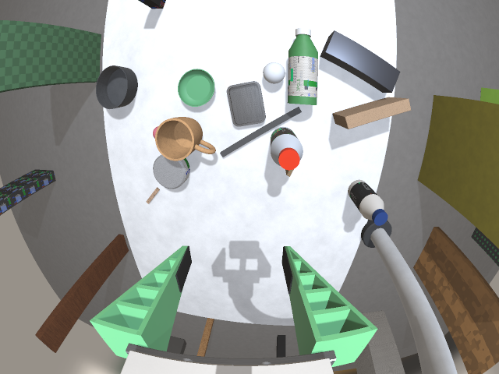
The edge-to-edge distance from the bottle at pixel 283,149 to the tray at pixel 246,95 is 2.9 cm.
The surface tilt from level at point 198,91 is 0°.
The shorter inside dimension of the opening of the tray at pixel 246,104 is 6.0 cm.
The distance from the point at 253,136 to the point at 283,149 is 15.2 cm.
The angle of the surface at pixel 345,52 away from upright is 90°.
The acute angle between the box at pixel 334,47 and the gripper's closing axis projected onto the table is 22°.
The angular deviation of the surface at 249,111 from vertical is 90°.
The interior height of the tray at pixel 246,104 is 0.8 cm.
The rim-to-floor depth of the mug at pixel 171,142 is 7.1 cm.
